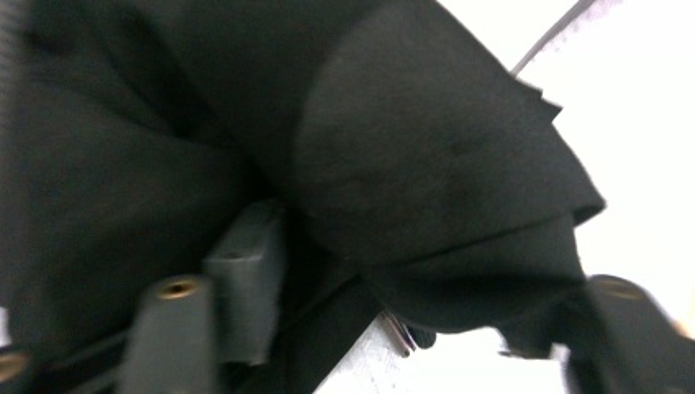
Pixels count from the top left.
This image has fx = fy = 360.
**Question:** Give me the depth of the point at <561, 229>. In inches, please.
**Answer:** 2.8 in.

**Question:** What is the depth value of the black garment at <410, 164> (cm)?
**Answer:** 7.3 cm.

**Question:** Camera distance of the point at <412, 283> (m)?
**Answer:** 0.078 m.

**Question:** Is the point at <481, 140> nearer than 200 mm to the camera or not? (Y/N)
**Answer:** Y.

